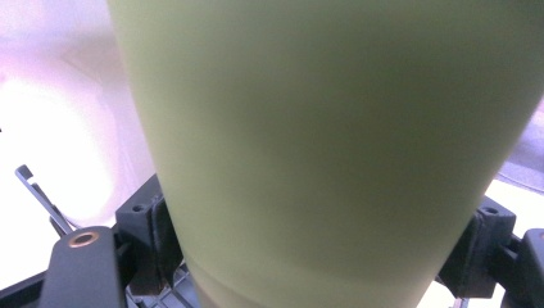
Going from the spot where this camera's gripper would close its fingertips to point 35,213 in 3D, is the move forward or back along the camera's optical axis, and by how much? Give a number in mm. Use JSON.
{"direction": "forward", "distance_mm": 163}

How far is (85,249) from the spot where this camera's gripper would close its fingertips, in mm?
73

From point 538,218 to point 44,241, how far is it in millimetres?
465

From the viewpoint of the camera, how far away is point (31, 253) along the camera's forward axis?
0.790 ft

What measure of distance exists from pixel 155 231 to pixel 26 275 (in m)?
0.24

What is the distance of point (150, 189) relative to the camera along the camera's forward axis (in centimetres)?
7.6

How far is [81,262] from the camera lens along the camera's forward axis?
5.6 cm

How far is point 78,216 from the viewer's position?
5.50 inches

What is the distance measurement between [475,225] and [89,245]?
0.09 m

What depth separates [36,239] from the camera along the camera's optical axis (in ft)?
0.83

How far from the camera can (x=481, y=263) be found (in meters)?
0.07

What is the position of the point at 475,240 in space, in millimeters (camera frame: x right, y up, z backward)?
(49, -21, -67)

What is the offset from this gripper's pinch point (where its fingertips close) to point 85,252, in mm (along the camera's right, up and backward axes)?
(-48, -14, 54)

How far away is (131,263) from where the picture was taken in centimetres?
6.7

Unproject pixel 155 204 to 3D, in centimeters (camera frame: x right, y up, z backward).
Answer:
(-2.9, -1.3, -7.0)

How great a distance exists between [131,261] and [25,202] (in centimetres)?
31.4

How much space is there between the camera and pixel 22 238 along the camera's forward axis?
0.832ft

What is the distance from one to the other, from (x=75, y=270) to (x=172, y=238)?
2.6 cm

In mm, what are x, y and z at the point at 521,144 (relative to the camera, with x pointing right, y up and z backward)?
(1435, 54, -1589)

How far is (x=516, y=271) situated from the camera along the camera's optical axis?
0.06m

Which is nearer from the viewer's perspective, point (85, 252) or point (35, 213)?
point (85, 252)
